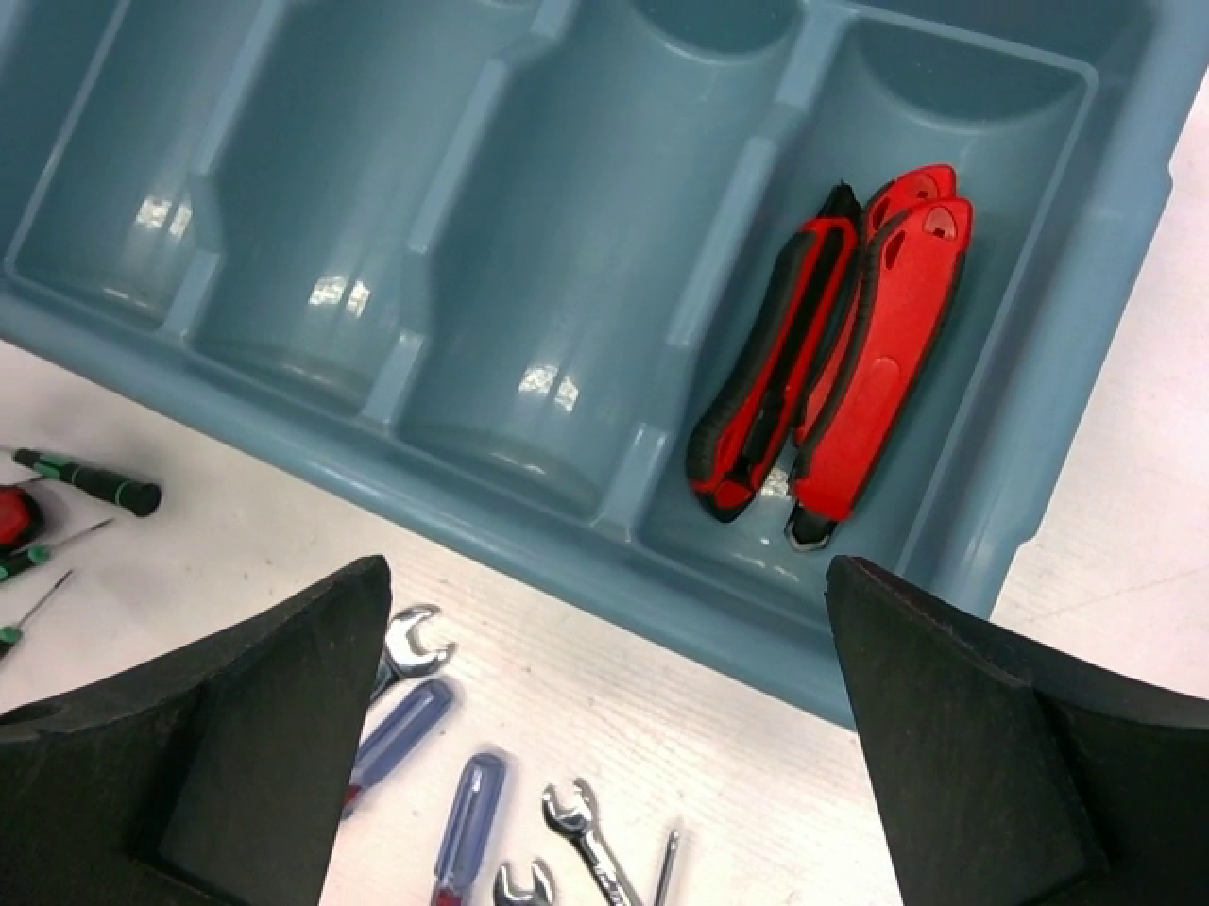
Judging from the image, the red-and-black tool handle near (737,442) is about 6.1 inches long.
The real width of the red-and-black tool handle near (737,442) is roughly 1.2 inches.
